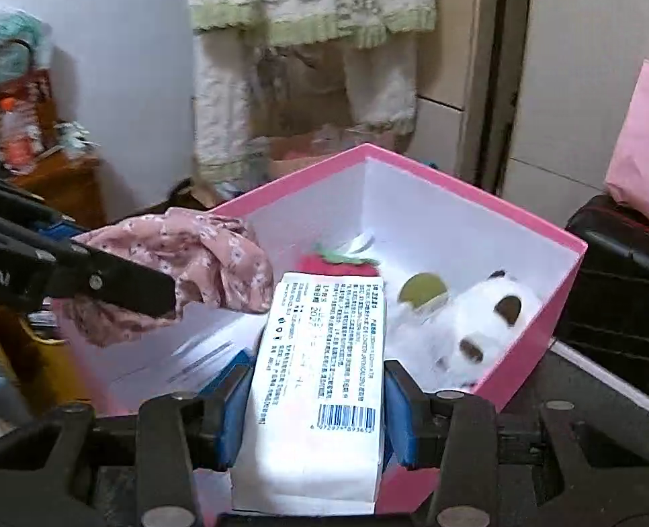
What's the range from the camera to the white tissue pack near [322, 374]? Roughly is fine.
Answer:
It's about 5 in away.
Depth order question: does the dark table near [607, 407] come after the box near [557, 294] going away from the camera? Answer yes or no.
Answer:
yes
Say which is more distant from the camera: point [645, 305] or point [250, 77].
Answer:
The more distant is point [250, 77].
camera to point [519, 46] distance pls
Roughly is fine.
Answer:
38 in.
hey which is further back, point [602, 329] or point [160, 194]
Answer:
Probably point [160, 194].
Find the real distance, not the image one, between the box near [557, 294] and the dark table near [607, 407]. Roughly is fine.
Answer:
5 in or so.
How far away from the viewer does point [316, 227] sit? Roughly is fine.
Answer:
I'd say 16 in.
